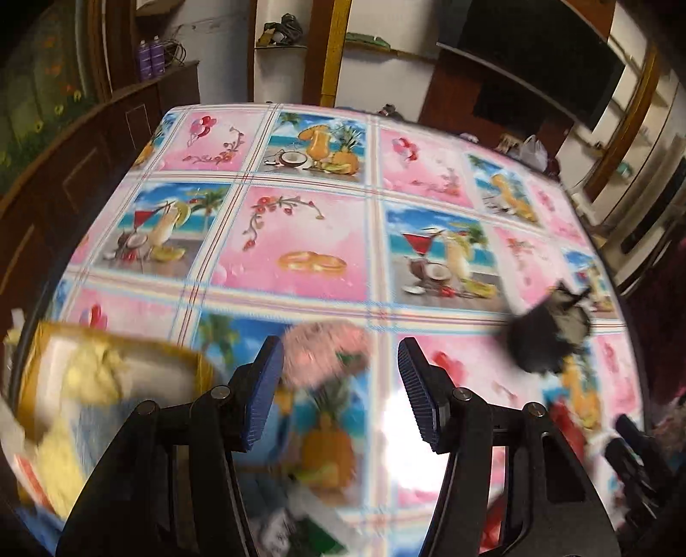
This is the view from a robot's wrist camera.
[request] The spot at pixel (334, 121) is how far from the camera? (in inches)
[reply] About 12.6 in.
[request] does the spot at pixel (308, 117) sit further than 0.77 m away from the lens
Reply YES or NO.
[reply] NO.
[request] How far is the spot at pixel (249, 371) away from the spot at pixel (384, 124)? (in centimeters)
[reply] It comes to 37.5 cm.
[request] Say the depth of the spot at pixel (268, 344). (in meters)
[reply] It's about 0.106 m away.
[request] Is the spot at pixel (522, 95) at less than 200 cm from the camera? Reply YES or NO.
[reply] YES.
